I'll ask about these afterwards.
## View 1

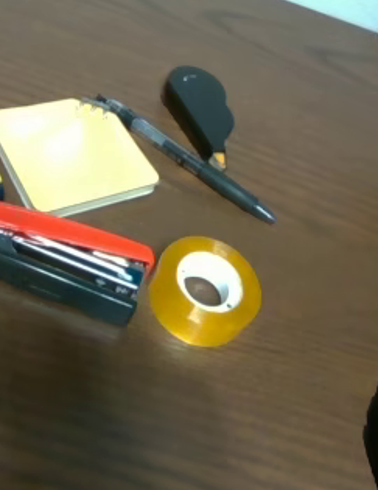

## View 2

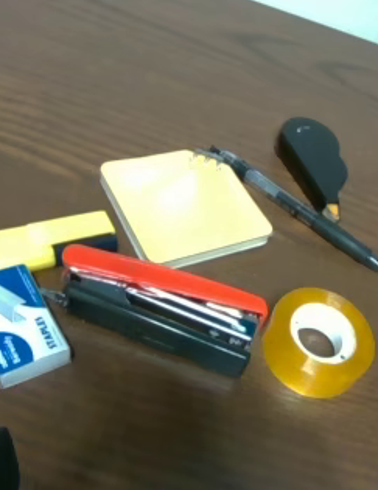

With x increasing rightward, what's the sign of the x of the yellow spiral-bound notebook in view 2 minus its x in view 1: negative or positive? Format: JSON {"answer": "positive"}
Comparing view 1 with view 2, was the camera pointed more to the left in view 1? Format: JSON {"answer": "no"}
